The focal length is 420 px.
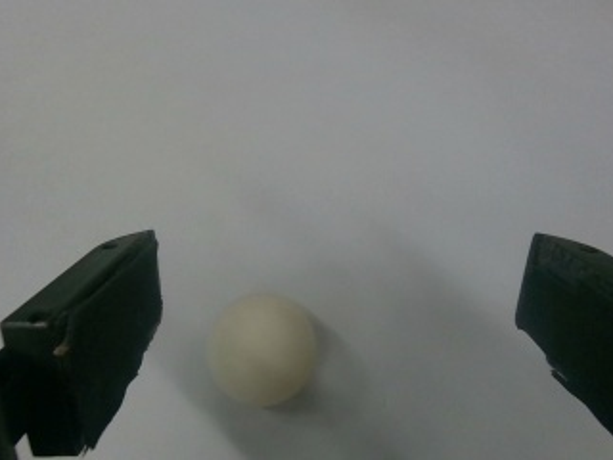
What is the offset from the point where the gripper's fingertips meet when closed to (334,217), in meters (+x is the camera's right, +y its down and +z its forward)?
(0.008, -0.013, 0.099)

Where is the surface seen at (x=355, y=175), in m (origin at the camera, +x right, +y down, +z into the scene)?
(0.026, -0.029, 0.225)

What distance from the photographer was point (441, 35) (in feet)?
0.93

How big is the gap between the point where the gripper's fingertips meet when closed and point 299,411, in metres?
0.08

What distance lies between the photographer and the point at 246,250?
20.0 centimetres

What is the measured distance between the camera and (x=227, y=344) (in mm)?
146

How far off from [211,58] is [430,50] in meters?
0.14

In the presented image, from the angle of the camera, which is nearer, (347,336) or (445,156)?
(347,336)

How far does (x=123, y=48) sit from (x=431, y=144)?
205mm

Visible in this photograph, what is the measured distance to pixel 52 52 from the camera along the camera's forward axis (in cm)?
26.3

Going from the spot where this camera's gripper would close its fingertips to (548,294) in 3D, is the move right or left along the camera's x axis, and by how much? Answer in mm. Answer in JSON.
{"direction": "right", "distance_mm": 41}

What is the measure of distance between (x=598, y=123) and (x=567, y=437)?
180 millimetres

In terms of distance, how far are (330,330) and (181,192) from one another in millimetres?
104

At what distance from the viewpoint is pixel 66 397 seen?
60 mm

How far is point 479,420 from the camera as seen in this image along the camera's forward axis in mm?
167

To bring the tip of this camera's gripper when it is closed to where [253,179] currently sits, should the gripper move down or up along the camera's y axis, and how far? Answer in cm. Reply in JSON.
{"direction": "up", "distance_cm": 3.3}

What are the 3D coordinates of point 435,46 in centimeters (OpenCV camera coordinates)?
(8.6, -12.1, 27.7)

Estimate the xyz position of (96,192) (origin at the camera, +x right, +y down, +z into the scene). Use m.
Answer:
(-0.108, -0.019, 0.211)

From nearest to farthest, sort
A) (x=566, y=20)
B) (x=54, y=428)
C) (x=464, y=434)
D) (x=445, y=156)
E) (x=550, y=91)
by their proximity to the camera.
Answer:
(x=54, y=428), (x=464, y=434), (x=445, y=156), (x=550, y=91), (x=566, y=20)

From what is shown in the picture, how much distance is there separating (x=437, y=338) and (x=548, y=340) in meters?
0.10

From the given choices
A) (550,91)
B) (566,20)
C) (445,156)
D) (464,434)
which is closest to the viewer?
(464,434)

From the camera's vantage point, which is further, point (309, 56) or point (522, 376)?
point (309, 56)

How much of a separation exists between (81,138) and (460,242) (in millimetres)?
210

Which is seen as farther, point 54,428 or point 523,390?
point 523,390

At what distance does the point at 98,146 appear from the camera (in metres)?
0.23

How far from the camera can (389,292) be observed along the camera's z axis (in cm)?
19.2

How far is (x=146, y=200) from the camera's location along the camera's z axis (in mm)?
211
